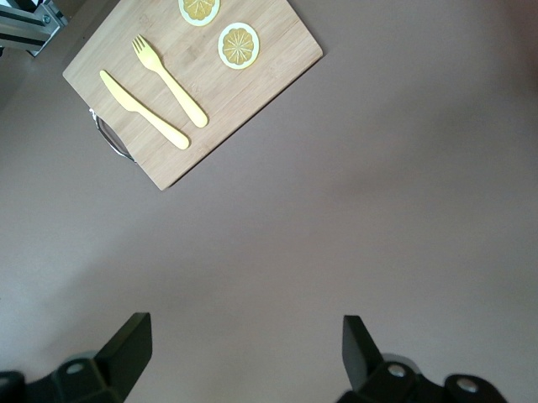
Is the gap between the fingertips and the board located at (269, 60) smaller than 20 cm? no
